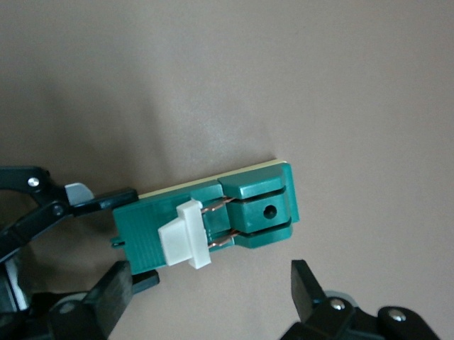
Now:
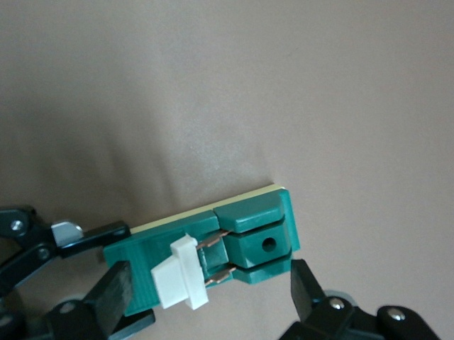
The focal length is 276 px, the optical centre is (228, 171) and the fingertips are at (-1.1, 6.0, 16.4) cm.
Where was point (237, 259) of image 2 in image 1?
[239, 225]
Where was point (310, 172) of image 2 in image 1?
[312, 149]
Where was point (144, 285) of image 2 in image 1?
[150, 246]
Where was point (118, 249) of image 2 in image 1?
[127, 211]
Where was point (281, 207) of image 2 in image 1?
[282, 177]
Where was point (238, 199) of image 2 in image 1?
[242, 171]
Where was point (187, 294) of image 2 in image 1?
[191, 254]
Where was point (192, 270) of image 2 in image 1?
[196, 232]
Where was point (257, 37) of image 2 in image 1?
[265, 14]
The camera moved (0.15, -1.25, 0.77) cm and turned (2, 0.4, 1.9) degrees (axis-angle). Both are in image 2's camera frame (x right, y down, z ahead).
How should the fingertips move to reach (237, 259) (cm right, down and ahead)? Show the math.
In image 1: (239, 225)
Lens distortion: small
With the camera's turn undone = (239, 225) rotated by (-2, -0.4, -1.9) degrees = (239, 235)
Parallax in y = 235 - 259 = -24 px
Pixels from centre = 235 - 171 = 64 px
Depth = (focal length * move down - pixels from centre * move ahead) / parallax = (276 * (-1.25) - 64 * 0.77) / (-24) = (-345 - 49.28) / (-24) = -394.28 / (-24) = 16.4 cm
Right of the camera = (x - centre x) * depth / focal length = (237 - 228) * 16.4 / 276 = 0.5 cm
Down from the camera = (y - centre y) * depth / focal length = (259 - 171) * 16.4 / 276 = 5.2 cm
Offset = (right, down, depth) - fingertips = (0.5, 5.2, 16.4) - (-1.1, 6.0, 16.4) = (1.6, -0.8, 0.0) cm
Between the fingers? yes
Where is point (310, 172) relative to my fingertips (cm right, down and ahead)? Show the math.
In image 1: (312, 149)
Lens distortion: small
With the camera's turn undone = (312, 149) rotated by (-2, -0.4, -1.9) degrees = (309, 156)
Parallax in y = 156 - 172 = -16 px
Pixels from centre = 156 - 171 = -15 px
Depth = (focal length * move down - pixels from centre * move ahead) / parallax = (276 * (-1.25) - (-15) * 0.77) / (-16) = (-345 - (-11.55)) / (-16) = -333.45 / (-16) = 20.8 cm
Right of the camera = (x - centre x) * depth / focal length = (310 - 228) * 20.8 / 276 = 6.2 cm
Down from the camera = (y - centre y) * depth / focal length = (172 - 171) * 20.8 / 276 = 0.1 cm
Offset = (right, down, depth) - fingertips = (6.2, 0.1, 20.8) - (-1.1, 6.0, 16.4) = (7.3, -5.9, 4.4) cm
Between the fingers? no
